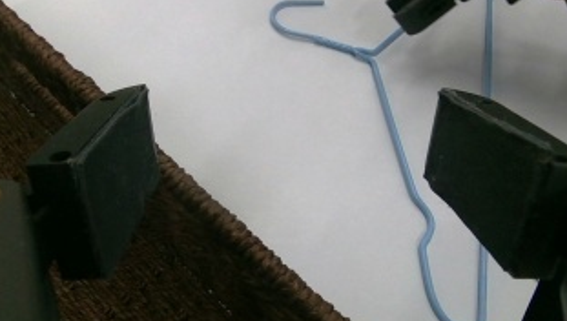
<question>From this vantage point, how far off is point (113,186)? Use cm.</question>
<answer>8.4</answer>
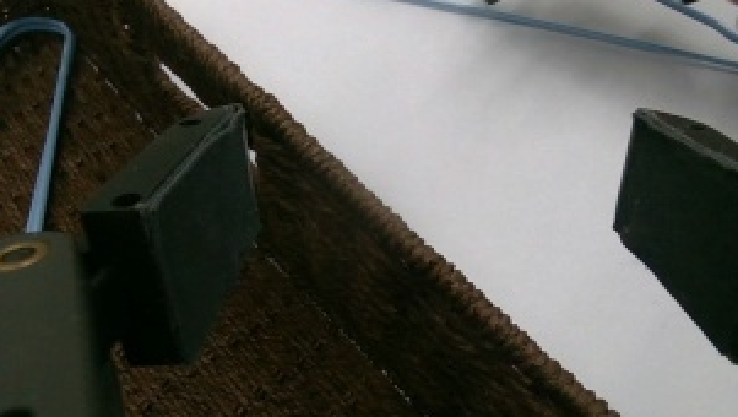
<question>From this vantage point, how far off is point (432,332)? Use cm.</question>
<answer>15.2</answer>
